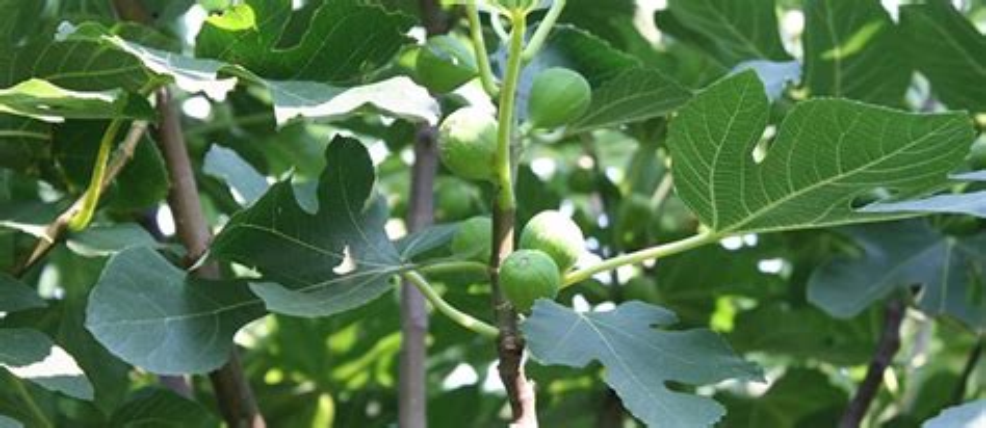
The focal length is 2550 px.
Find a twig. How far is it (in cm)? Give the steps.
Pixel: (78, 206)
Endpoints: (17, 275), (146, 123)
Span in the image = sqrt((146 - 17)^2 + (275 - 123)^2) = 199 px
Physical span: about 12.2 cm
Depth = focal length * physical span / span in the image = 2550 * 12.2 / 199 = 156.3 cm
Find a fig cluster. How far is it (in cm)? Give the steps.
Pixel: (531, 256)
Endpoints: (452, 248), (577, 260)
Span in the image = sqrt((577 - 452)^2 + (260 - 248)^2) = 126 px
Physical span: about 6.9 cm
Depth = focal length * physical span / span in the image = 2550 * 6.9 / 126 = 139.6 cm
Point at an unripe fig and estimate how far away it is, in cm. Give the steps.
Pixel: (469, 144)
Endpoints: (464, 109), (475, 179)
Span in the image = sqrt((475 - 464)^2 + (179 - 109)^2) = 71 px
Physical span: about 3.9 cm
Depth = focal length * physical span / span in the image = 2550 * 3.9 / 71 = 140.1 cm
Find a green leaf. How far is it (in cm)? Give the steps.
Pixel: (803, 158)
Endpoints: (672, 163), (966, 152)
Span in the image = sqrt((966 - 672)^2 + (163 - 152)^2) = 294 px
Physical span: about 16.1 cm
Depth = focal length * physical span / span in the image = 2550 * 16.1 / 294 = 139.6 cm
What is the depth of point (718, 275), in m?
2.045
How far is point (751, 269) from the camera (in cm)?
203.7
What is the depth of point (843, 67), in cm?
187.3
